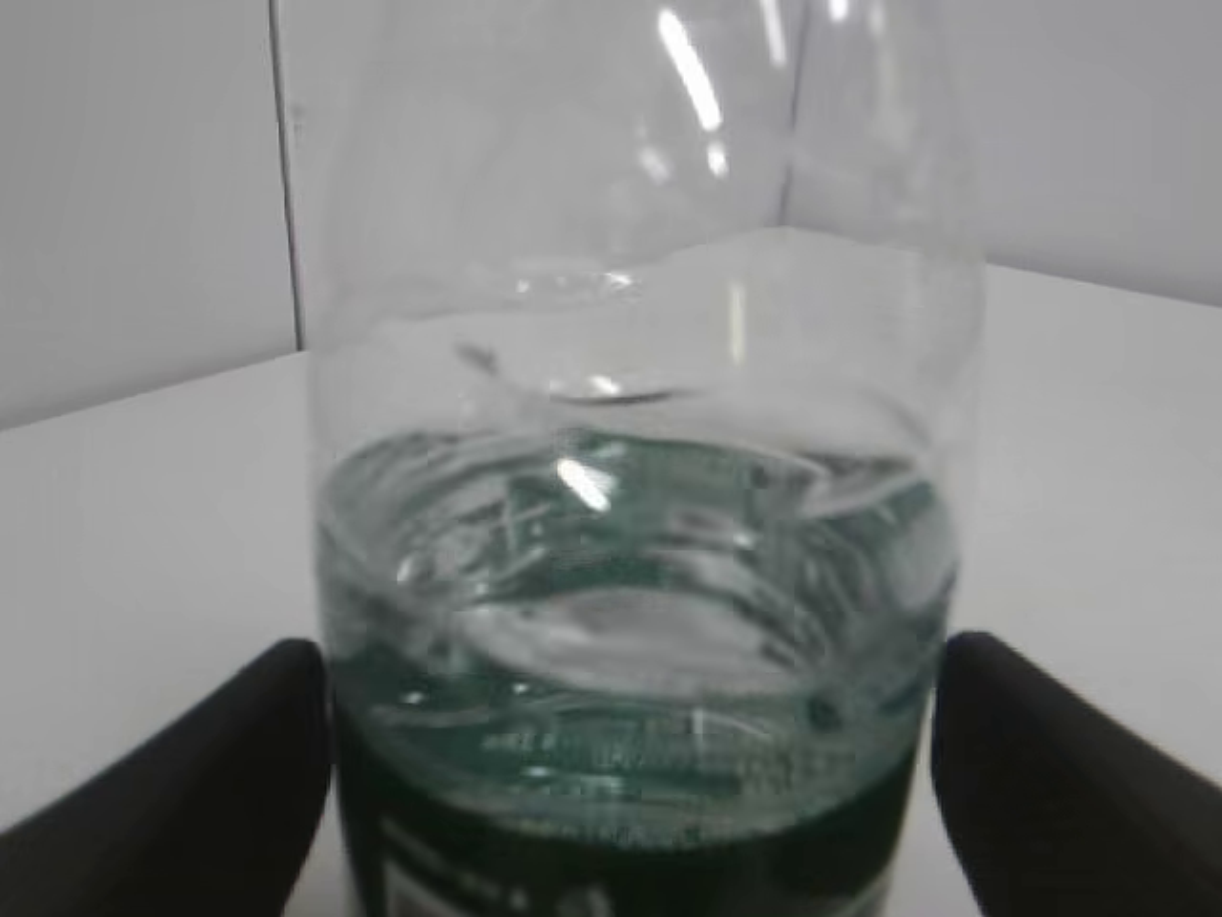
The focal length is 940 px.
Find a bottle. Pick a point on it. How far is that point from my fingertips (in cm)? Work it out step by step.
Where the fingertips would meet: pixel (632, 704), depth ≈ 12.0 cm
Bottle: pixel (642, 344), depth ≈ 42.3 cm
Ahead = object depth - fingertip depth = 42.3 - 12.0 = 30.3 cm
Right of the fingertips ≈ 1.2 cm
Down from the fingertips ≈ -7.3 cm
Total distance = sqrt(ahead^2 + right^2 + down^2) = sqrt(30.3^2 + 1.2^2 + (-7.3)^2) = 31.2 cm
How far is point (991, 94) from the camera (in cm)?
58.0
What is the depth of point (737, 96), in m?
0.604
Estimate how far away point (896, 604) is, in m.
0.242
